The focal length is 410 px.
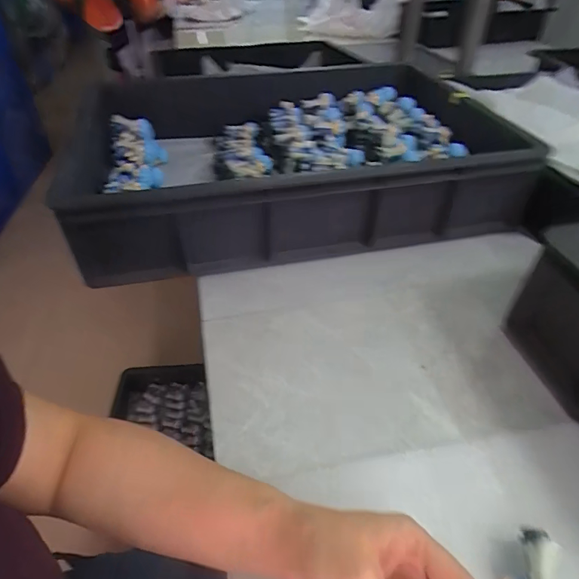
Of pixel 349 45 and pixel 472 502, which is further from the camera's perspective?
pixel 349 45

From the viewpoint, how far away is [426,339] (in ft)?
1.449

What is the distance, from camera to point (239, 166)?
0.610 metres

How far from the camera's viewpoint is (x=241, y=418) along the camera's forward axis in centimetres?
36.9

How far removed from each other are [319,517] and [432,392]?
195 mm

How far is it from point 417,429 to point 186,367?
0.978m

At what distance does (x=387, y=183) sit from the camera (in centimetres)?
47.0

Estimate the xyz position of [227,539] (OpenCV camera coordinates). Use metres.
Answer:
(-0.040, 0.160, 0.260)

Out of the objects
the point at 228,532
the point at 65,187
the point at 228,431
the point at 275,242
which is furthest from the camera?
the point at 275,242

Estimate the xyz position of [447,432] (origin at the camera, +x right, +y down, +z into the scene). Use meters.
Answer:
(0.138, 0.125, 0.359)

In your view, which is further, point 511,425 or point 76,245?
point 76,245

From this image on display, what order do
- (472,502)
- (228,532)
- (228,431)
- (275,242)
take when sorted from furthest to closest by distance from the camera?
(275,242) > (228,431) > (472,502) > (228,532)

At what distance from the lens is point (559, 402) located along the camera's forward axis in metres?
0.380

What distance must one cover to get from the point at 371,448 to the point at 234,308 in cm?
21.7

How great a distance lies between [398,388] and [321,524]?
18.4cm

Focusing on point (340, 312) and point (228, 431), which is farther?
point (340, 312)

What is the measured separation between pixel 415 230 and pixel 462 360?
0.641 feet

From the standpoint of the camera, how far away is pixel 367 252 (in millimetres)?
538

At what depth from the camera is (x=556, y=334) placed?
38.7cm

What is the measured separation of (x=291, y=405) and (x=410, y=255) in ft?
0.916

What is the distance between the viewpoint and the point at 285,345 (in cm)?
43.1

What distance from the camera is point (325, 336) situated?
0.441 m

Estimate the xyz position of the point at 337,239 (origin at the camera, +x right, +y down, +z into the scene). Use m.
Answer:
(0.061, -0.064, 0.527)
